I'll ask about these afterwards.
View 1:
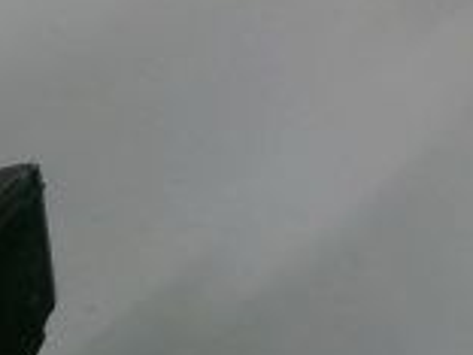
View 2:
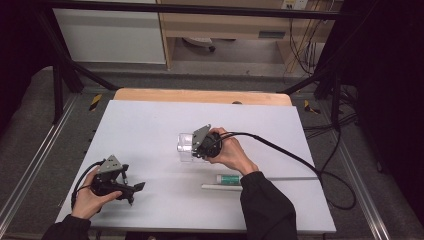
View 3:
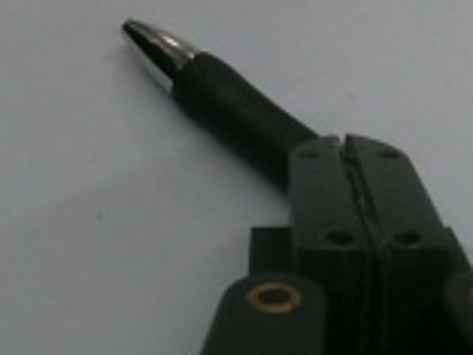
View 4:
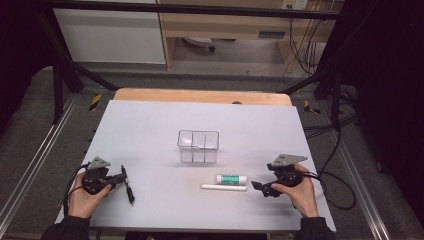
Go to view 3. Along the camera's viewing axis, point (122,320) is 4.3 inches out.
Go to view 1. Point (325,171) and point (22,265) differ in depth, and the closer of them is point (22,265).
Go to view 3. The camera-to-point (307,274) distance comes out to 3.0 inches.
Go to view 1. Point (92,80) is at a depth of 6.2 inches.
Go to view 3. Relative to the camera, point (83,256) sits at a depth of 4.5 inches.
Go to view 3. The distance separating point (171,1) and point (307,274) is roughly 3.0 inches.
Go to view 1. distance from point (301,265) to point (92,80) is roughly 2.6 inches
